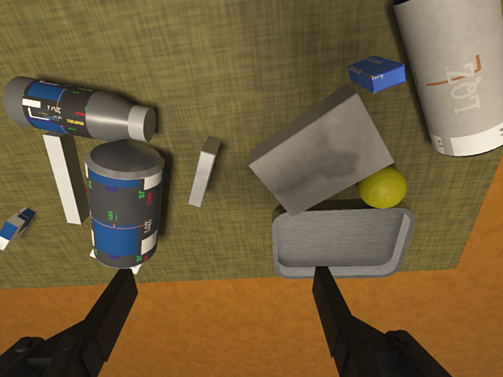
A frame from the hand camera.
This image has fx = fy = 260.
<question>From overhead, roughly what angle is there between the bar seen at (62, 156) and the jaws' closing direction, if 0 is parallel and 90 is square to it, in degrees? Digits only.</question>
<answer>81</answer>
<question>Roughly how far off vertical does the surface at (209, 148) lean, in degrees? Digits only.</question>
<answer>0</answer>
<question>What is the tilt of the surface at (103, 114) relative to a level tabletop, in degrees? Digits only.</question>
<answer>33</answer>
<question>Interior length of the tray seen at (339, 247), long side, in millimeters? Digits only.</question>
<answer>143</answer>
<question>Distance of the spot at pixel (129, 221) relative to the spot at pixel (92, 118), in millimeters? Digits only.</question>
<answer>95</answer>
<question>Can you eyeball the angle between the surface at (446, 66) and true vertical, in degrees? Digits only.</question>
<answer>54</answer>
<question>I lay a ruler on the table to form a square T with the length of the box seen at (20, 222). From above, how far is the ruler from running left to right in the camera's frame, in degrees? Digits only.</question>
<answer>40</answer>
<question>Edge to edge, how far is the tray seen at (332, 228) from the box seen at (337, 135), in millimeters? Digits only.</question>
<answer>4</answer>
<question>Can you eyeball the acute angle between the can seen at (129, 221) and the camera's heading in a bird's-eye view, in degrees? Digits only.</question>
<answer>10</answer>
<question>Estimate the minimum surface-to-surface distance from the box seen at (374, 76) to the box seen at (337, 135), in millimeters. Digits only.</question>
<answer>5</answer>
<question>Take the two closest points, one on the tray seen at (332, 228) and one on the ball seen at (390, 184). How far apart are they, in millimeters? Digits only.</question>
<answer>7</answer>
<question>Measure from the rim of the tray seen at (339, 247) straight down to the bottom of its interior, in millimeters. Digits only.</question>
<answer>14</answer>
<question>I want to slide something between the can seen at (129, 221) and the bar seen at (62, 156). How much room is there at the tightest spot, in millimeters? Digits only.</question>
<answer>28</answer>
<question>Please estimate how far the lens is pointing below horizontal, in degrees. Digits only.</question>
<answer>58</answer>
